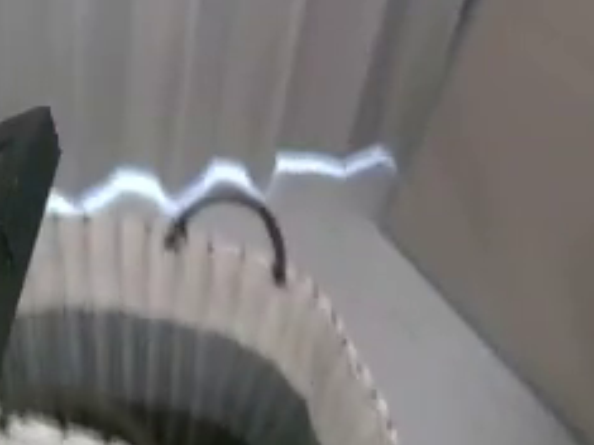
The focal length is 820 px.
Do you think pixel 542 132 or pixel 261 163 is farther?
pixel 261 163

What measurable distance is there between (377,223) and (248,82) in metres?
0.407

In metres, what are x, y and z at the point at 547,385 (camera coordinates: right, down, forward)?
(0.431, 0.279, 1.442)

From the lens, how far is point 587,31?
4.331ft

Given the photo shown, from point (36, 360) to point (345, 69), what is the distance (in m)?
0.958

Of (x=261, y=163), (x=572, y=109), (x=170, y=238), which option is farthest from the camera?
(x=261, y=163)

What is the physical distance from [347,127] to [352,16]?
29.3 centimetres

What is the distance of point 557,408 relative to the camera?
56.28 inches

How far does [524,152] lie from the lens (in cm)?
144.0

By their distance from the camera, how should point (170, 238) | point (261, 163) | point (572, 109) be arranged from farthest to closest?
point (261, 163), point (572, 109), point (170, 238)

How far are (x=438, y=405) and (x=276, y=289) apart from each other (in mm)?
588

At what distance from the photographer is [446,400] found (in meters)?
1.422

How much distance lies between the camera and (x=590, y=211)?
52.95 inches

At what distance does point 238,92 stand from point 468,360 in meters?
0.676

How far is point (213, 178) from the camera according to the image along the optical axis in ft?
5.722

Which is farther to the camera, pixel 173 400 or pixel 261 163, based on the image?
pixel 261 163

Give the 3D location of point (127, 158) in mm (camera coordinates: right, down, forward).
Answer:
(-336, -130, 1609)

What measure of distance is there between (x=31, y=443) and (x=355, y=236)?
1075 mm

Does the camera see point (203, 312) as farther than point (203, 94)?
No

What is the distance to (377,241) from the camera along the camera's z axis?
170.3 centimetres

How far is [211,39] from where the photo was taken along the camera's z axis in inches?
59.69

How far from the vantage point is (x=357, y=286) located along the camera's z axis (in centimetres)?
159.8

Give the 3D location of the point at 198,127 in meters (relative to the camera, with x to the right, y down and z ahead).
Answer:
(-0.201, -0.194, 1.639)
